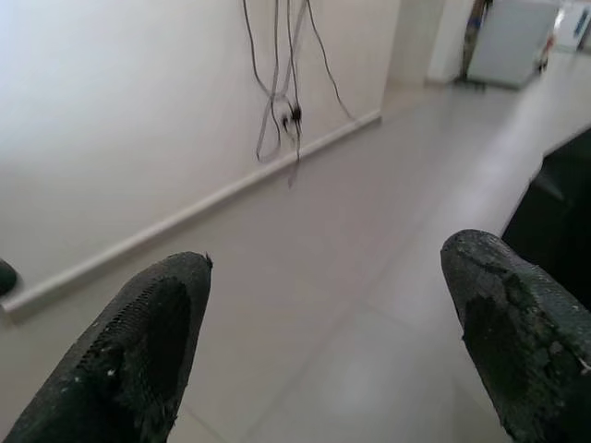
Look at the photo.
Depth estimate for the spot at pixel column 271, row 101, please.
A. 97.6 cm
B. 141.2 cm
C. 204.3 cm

B.

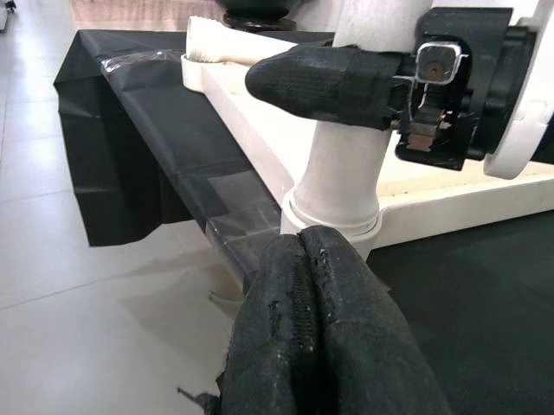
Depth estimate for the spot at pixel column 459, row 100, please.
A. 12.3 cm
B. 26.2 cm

A.

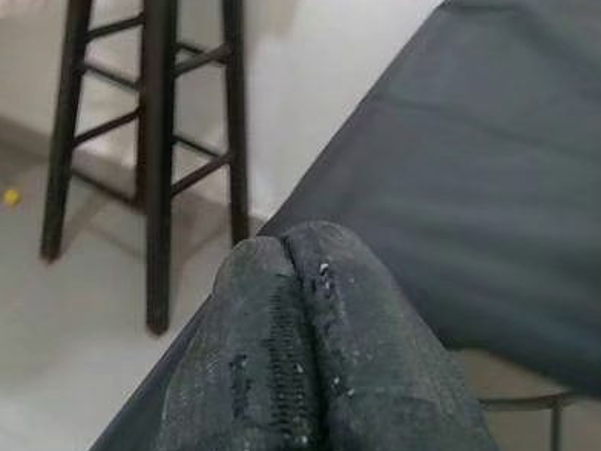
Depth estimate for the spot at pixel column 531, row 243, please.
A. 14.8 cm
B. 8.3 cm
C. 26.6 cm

C.

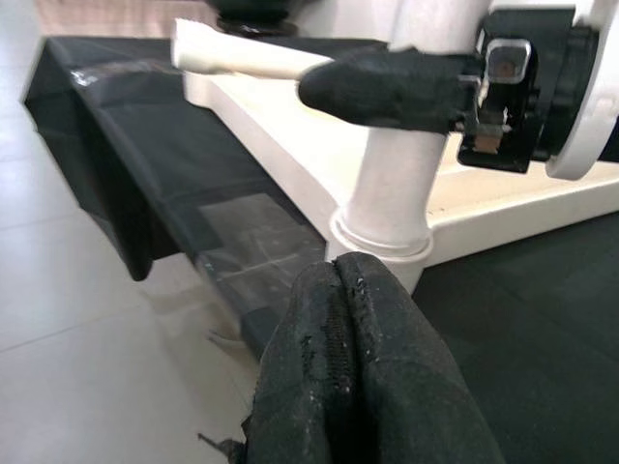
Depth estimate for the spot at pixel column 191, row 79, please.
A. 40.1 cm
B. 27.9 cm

A.

